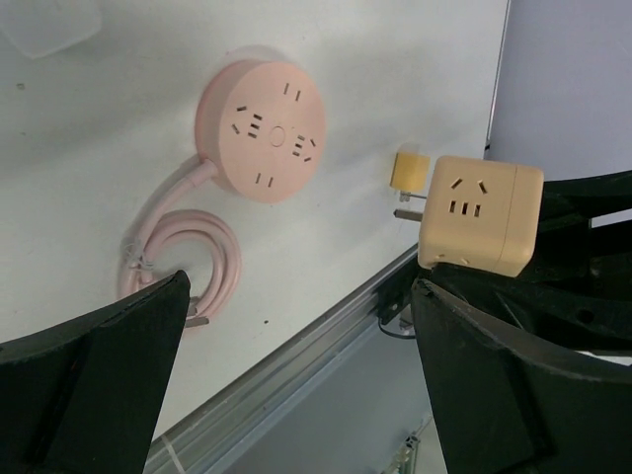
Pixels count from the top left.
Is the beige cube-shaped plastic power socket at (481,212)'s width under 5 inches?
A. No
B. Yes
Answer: B
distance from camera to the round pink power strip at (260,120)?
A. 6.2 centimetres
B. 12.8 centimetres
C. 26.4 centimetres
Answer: C
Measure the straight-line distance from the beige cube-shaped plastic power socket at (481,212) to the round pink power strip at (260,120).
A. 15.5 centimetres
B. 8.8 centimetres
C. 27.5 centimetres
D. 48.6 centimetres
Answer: A
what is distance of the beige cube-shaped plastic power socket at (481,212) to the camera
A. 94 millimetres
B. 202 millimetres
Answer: B
